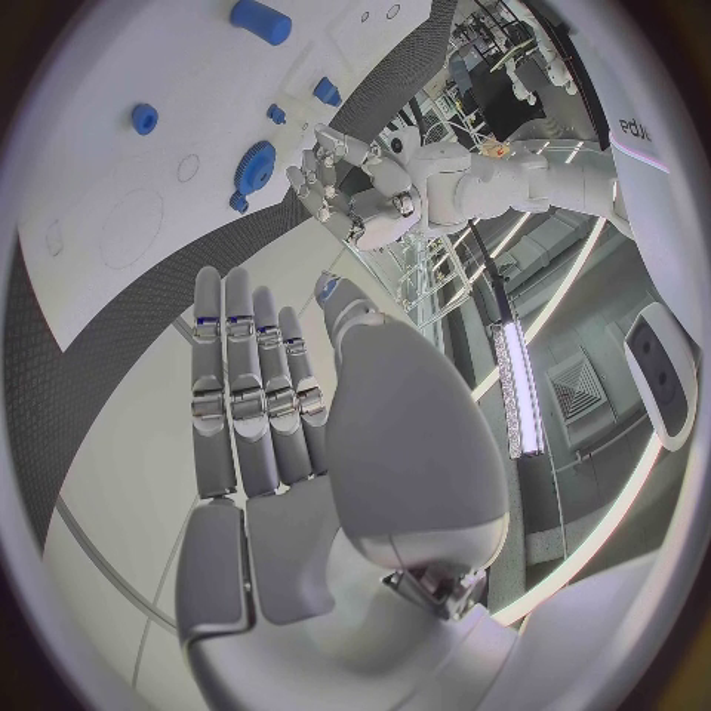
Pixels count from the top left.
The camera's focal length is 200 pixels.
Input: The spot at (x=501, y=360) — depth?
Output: 54.1 cm
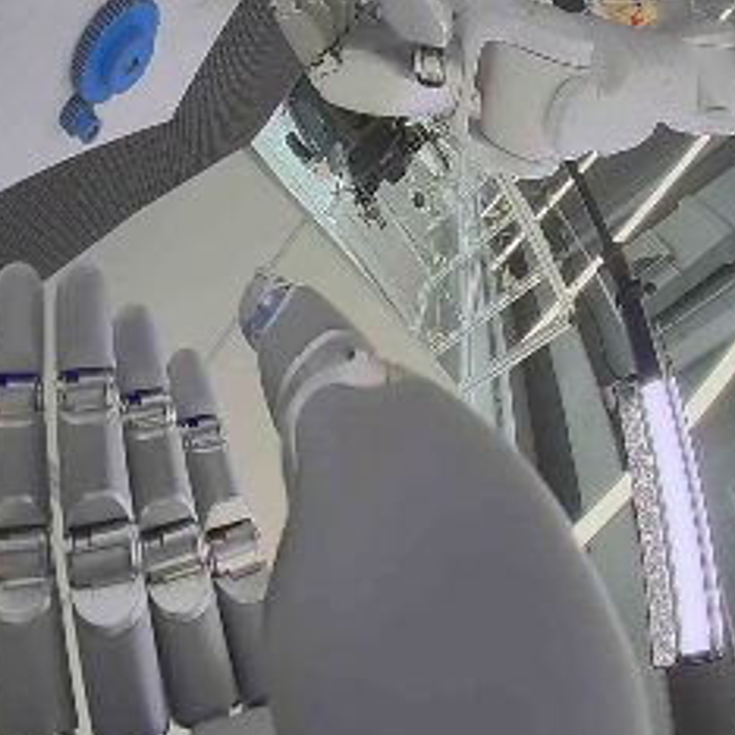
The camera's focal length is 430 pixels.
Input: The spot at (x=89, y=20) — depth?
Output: 17.2 cm
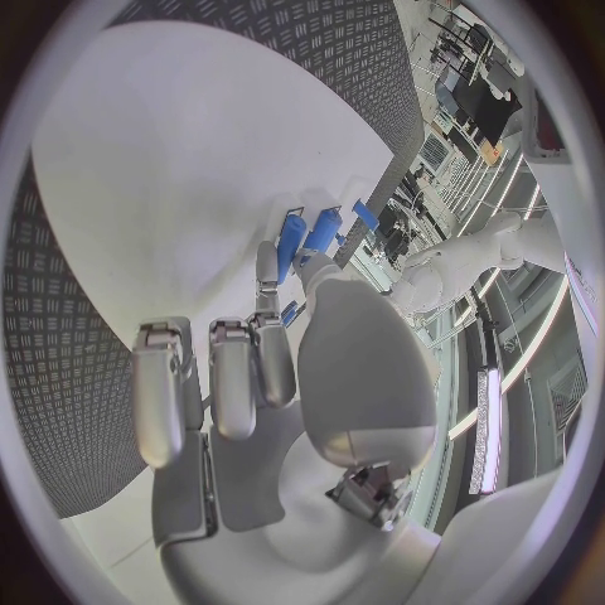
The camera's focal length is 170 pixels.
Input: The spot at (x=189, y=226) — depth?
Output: 7.1 cm
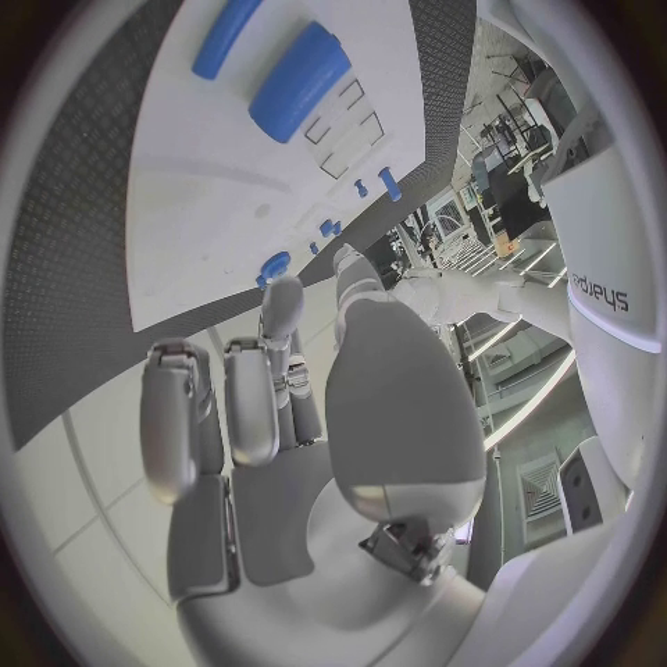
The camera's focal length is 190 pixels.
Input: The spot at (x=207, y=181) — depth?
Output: 11.3 cm
